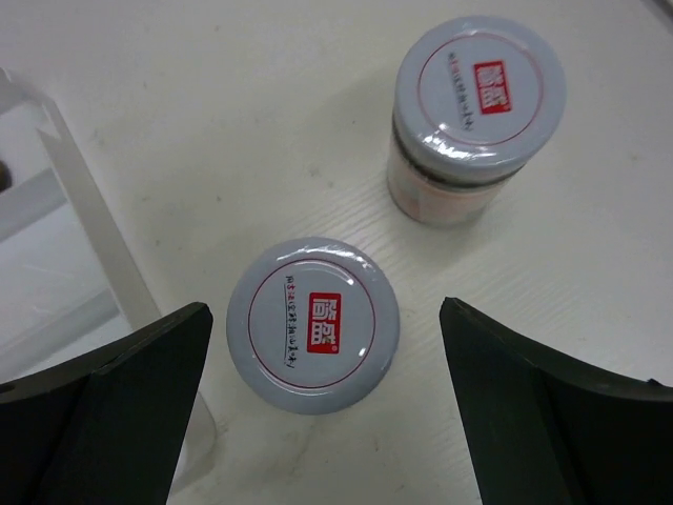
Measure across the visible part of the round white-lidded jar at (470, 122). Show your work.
Physical size ≈ 5.9 cm
Edge pixels: (404, 58), (519, 169)
Size in pixels = √((519 − 404)² + (169 − 58)²) = 160 px
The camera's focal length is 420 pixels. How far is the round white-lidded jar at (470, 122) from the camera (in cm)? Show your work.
Distance = focal length × physical size / size in pixels = 420 × 5.9 / 160 = 15.5 cm
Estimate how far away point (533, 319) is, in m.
0.227
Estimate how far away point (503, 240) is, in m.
0.235
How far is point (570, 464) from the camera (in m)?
0.066
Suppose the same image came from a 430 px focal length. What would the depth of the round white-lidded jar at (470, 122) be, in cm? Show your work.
Distance = focal length × physical size / size in pixels = 430 × 5.9 / 160 = 15.9 cm
